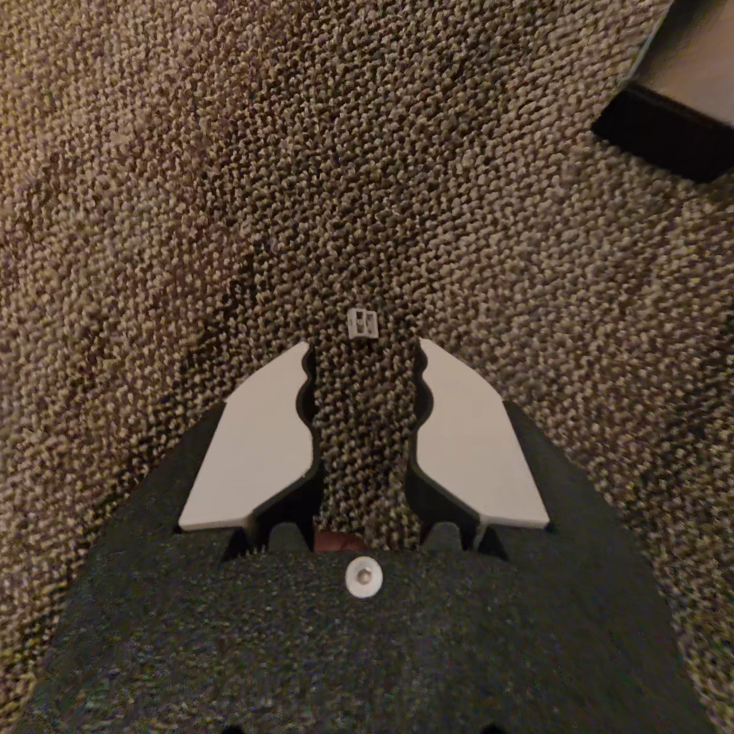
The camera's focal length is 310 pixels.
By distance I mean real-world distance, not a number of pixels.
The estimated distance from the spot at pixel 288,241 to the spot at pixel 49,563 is 24.7 cm.
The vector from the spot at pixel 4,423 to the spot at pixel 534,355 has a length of 33.2 cm.
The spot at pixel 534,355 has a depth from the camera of 18.4 cm.
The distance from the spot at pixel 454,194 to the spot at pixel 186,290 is 17.9 cm.
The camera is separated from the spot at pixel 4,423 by 19.4 cm.
